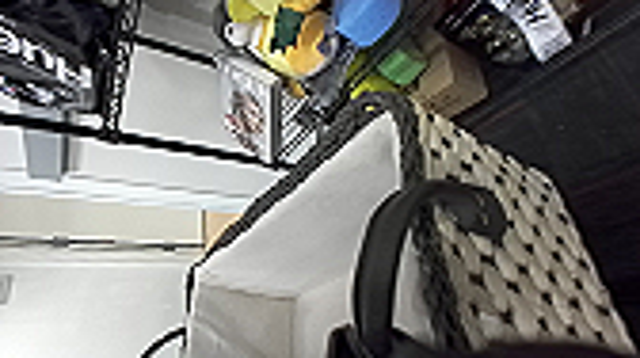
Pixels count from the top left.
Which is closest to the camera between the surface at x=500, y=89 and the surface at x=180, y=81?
The surface at x=500, y=89.
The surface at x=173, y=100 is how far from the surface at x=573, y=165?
133.6 cm.
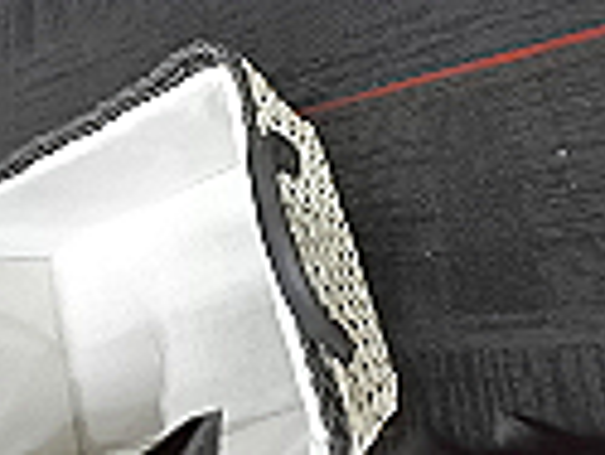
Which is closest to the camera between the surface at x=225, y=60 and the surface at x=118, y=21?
The surface at x=225, y=60.
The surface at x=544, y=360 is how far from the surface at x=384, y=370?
12.5 cm.
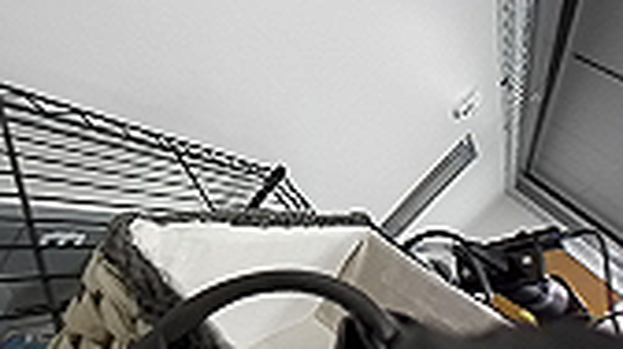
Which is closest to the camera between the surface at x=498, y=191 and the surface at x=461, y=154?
The surface at x=461, y=154.
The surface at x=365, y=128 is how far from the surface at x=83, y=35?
74.0 cm.
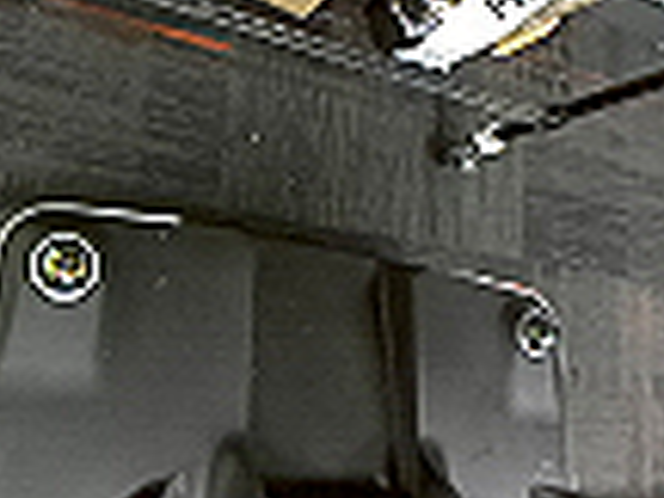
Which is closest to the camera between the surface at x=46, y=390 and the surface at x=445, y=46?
The surface at x=46, y=390.
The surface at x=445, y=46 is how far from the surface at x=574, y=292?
69.9 cm.
